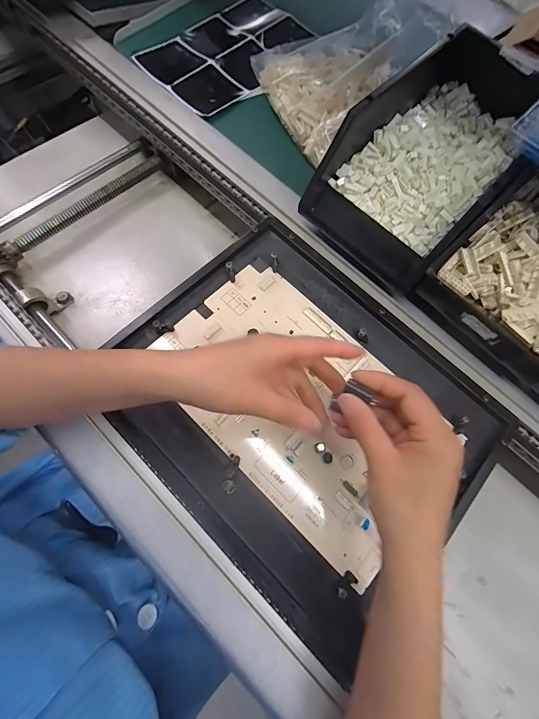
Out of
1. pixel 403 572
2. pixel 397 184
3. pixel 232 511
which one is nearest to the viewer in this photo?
pixel 403 572

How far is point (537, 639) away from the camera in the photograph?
38.0 cm

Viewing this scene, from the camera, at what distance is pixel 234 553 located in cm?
30.2

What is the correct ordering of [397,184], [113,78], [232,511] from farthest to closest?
1. [113,78]
2. [397,184]
3. [232,511]

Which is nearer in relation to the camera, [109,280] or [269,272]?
[269,272]

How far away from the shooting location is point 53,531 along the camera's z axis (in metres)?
0.379

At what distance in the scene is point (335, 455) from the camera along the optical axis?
324 millimetres

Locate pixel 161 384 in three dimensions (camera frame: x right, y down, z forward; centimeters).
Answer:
(-7.3, 1.5, 23.6)

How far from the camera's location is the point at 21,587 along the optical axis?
245 mm

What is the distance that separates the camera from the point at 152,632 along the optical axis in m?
0.356

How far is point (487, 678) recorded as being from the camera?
370mm

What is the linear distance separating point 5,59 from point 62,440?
2.688 ft

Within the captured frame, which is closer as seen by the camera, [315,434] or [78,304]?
[315,434]

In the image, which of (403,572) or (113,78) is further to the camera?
(113,78)

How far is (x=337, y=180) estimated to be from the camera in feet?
1.172

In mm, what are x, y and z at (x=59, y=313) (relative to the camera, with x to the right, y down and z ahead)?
(-281, -65, 462)

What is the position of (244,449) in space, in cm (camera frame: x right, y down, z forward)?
(-2.3, 8.2, 32.4)

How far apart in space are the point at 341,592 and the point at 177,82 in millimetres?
630

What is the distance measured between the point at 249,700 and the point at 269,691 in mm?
269

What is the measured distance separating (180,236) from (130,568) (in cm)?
42.7

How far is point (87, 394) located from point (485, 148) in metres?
0.459

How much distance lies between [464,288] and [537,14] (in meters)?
2.500

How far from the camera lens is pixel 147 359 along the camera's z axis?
0.240 m
